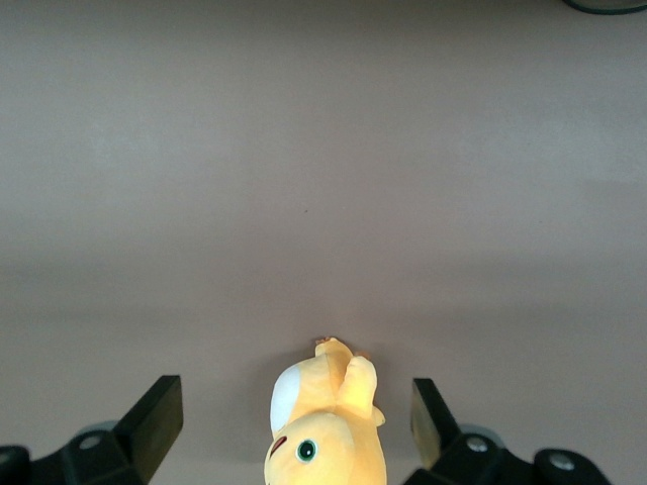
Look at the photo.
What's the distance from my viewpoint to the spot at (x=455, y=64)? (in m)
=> Its depth is about 0.504 m.
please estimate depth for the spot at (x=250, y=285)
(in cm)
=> It's roughly 54.1 cm from the lens.
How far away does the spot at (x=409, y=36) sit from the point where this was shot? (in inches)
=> 19.7 in or so.
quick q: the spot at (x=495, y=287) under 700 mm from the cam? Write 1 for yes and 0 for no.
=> 1
